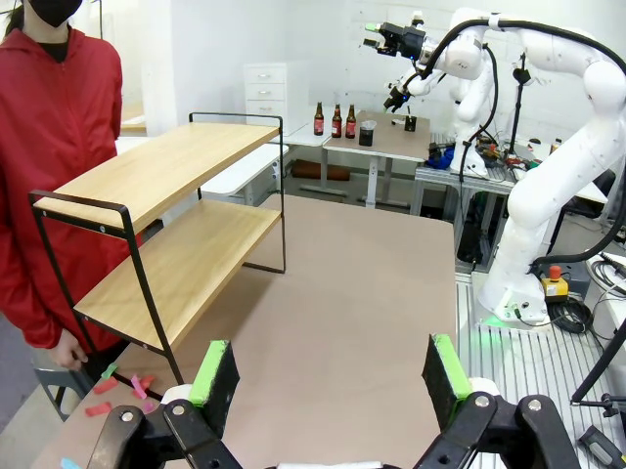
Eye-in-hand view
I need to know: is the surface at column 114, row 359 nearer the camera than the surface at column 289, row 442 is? No
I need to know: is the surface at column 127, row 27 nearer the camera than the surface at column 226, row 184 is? No
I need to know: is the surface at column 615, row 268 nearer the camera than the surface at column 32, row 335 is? No
